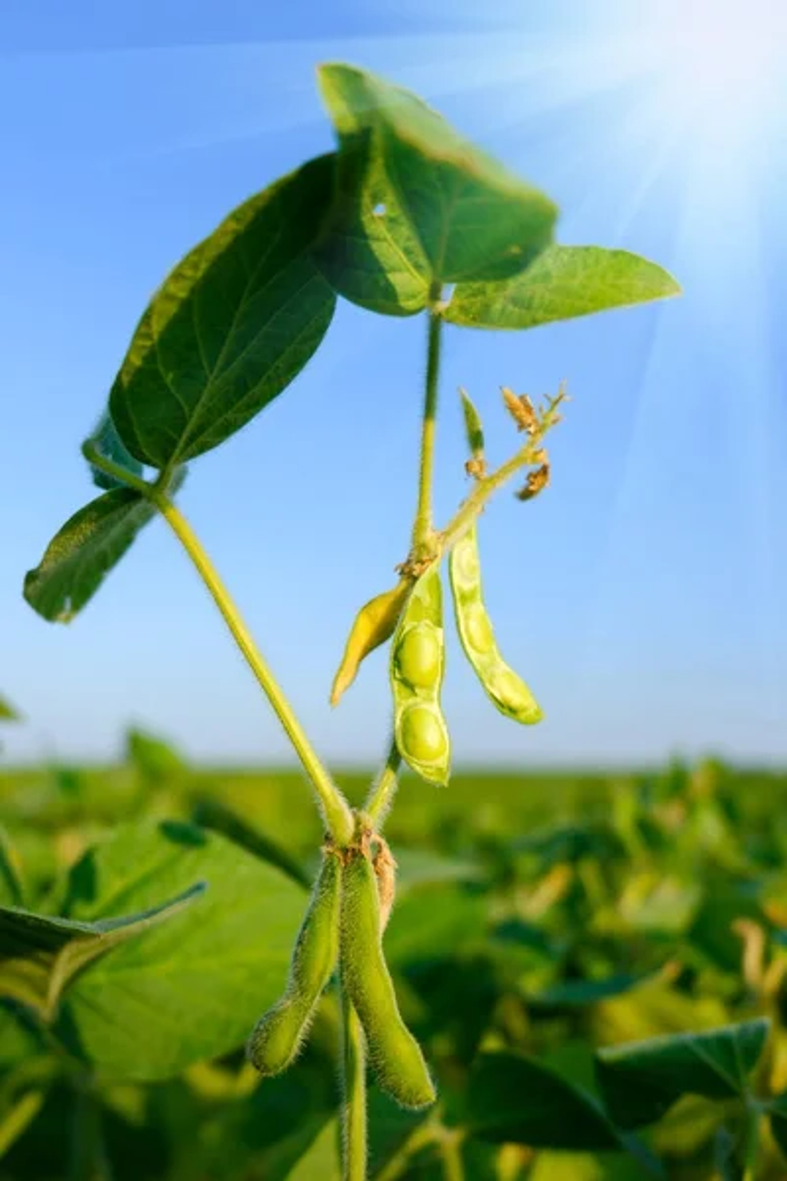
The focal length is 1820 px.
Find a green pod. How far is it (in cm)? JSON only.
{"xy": [378, 993], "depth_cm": 32.4}
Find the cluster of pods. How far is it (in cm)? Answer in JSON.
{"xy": [359, 973], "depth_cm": 32.4}
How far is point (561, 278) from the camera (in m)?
0.333
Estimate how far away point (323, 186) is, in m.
0.313
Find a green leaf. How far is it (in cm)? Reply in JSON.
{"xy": [229, 325], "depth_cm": 33.4}
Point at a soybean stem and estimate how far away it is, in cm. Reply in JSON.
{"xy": [248, 650], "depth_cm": 33.8}
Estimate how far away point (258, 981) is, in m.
0.453
